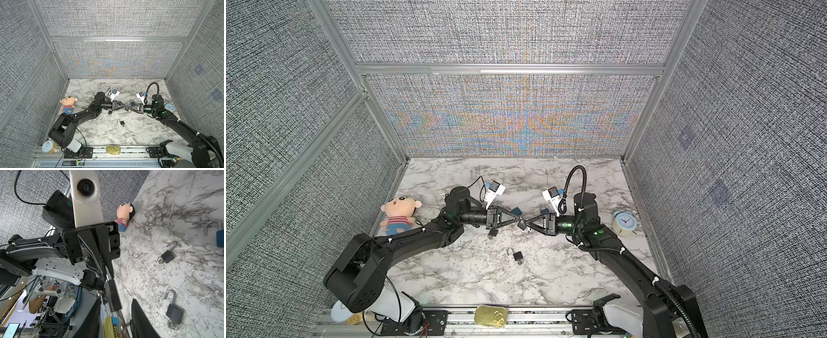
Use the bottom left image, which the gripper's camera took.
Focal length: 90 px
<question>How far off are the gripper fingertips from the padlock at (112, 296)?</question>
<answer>0.3 inches</answer>
